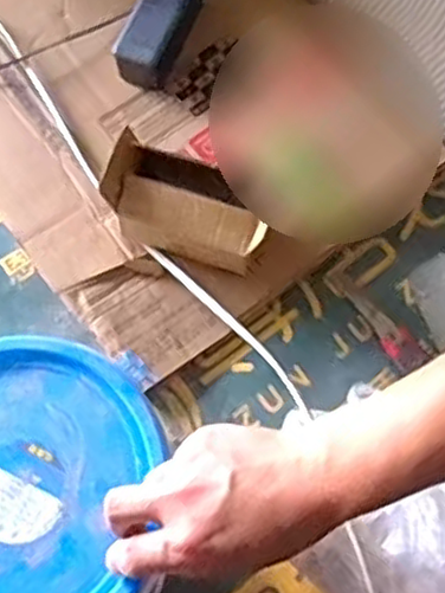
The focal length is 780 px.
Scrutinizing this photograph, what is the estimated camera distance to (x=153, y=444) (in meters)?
0.552

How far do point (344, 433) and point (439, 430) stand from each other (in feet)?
0.174

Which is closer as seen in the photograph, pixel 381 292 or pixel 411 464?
pixel 411 464

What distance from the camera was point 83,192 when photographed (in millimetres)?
795

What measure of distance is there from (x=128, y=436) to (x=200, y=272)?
0.861ft

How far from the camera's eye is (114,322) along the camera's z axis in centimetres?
75.9

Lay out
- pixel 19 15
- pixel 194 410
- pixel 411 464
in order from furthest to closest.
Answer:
pixel 19 15 → pixel 194 410 → pixel 411 464

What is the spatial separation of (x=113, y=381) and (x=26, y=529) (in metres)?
0.110

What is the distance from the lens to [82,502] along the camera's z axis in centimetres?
53.8

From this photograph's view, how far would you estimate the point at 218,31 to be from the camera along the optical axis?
0.848 meters

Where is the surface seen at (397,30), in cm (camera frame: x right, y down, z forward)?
(18.1, -27.5, 78.7)

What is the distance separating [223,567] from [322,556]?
0.633 feet

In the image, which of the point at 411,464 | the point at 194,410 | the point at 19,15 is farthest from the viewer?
the point at 19,15

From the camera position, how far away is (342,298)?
2.606ft

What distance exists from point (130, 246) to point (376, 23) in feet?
1.141

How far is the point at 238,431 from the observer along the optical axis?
0.481 m

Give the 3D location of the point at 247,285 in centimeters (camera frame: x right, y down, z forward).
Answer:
(2.6, -1.2, 79.6)

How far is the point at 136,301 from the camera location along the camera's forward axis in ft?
2.515

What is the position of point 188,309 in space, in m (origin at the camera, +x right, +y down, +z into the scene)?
(-0.033, 0.012, 0.770)

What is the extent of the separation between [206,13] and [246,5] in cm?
4.7

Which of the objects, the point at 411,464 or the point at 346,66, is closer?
the point at 411,464

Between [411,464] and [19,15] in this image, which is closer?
[411,464]

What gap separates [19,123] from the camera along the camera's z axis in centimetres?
81.6
